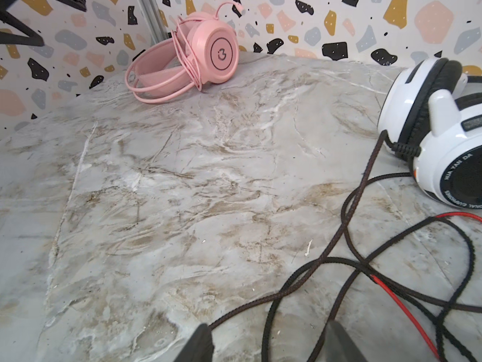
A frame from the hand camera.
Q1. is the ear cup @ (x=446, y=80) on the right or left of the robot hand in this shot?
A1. Right.

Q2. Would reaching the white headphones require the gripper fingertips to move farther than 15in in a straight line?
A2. No.

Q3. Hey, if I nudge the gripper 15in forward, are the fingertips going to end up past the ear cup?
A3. Yes.

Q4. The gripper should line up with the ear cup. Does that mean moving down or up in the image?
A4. Up.

